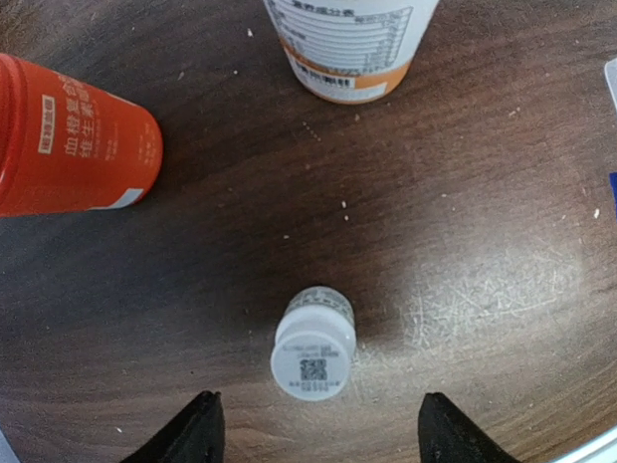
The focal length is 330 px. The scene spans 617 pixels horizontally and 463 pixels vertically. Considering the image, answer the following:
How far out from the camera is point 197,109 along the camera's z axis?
0.146 metres

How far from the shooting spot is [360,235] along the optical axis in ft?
0.468

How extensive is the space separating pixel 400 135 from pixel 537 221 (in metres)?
0.077

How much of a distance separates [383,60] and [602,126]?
5.33 inches

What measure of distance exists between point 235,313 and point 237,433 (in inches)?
2.88

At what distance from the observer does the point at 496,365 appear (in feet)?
0.460

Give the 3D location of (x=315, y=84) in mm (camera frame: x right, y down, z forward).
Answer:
(3, -56, 120)

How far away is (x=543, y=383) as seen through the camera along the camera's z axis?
138 millimetres

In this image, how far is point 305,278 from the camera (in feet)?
0.482

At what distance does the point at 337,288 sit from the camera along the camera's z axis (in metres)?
0.146

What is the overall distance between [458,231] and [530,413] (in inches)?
4.63

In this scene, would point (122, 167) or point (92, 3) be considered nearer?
point (122, 167)

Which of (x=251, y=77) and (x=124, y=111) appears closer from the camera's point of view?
(x=124, y=111)

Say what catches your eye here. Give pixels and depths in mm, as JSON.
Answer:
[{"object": "grey-capped bottle", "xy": [349, 40], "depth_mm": 75}, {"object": "small white vial", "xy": [312, 344], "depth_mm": 98}, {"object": "orange bottle", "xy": [66, 139], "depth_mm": 85}]

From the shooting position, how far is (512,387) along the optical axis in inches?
5.52

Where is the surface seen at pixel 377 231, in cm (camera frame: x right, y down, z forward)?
(3.0, 0.0, 14.2)

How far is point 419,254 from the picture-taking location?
0.141 metres

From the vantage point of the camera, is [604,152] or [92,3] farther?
[92,3]
